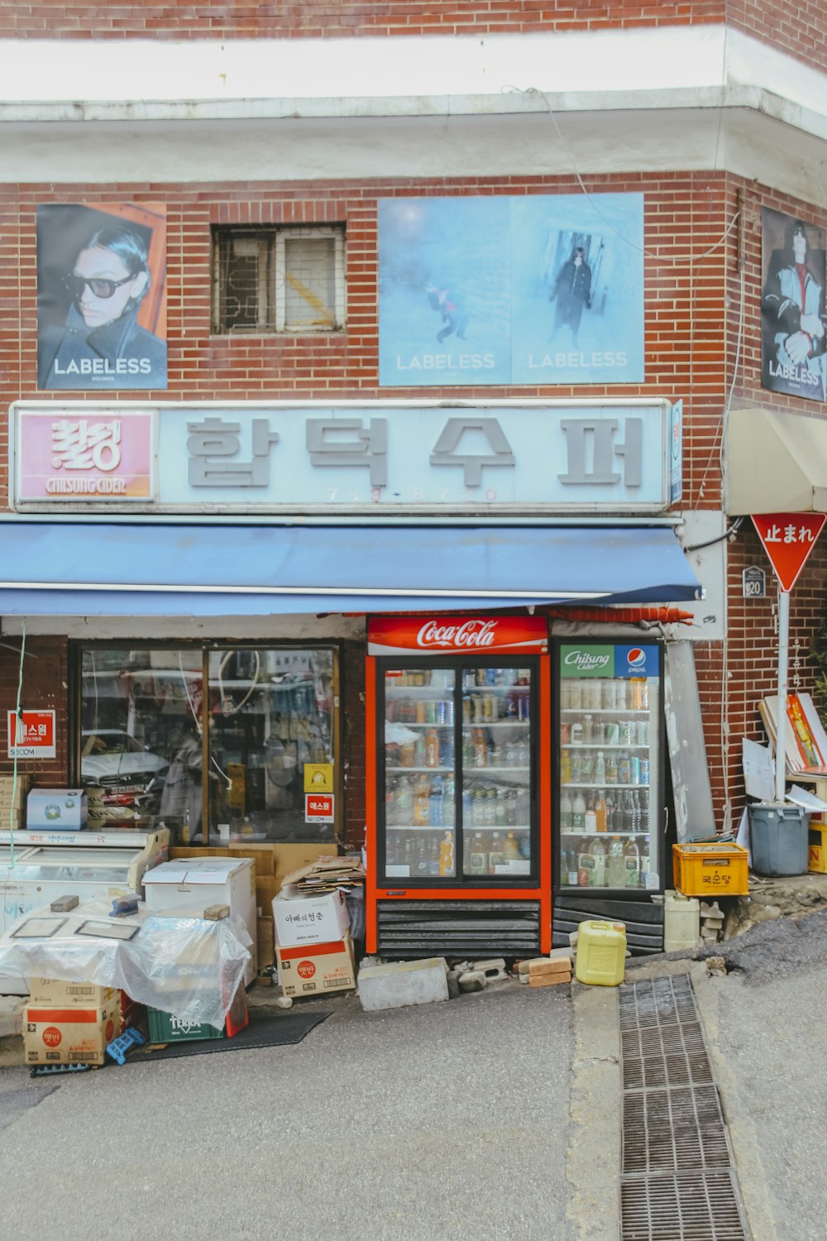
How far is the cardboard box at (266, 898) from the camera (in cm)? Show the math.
Edge pixels: (267, 875), (267, 916)
Physical size: about 35.9 cm
Size in pixels = 916 - 875 = 41 px
Focal length: about 1060 px
Depth = focal length * physical size / size in pixels = 1060 * 35.9 / 41 = 928.1 cm
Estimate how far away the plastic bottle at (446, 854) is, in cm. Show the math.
Edge pixels: (446, 831), (447, 876)
Physical size: about 35.3 cm
Size in pixels = sqrt((447 - 446)^2 + (876 - 831)^2) = 45 px
Depth = focal length * physical size / size in pixels = 1060 * 35.3 / 45 = 831.5 cm
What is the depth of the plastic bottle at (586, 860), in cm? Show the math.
Edge pixels: (588, 841), (588, 887)
Physical size: about 36.1 cm
Size in pixels = 887 - 841 = 46 px
Depth = focal length * physical size / size in pixels = 1060 * 36.1 / 46 = 831.9 cm
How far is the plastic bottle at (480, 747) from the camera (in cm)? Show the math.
Edge pixels: (479, 728), (481, 767)
Physical size: about 31.2 cm
Size in pixels = sqrt((481 - 479)^2 + (767 - 728)^2) = 39 px
Depth = focal length * physical size / size in pixels = 1060 * 31.2 / 39 = 848.0 cm
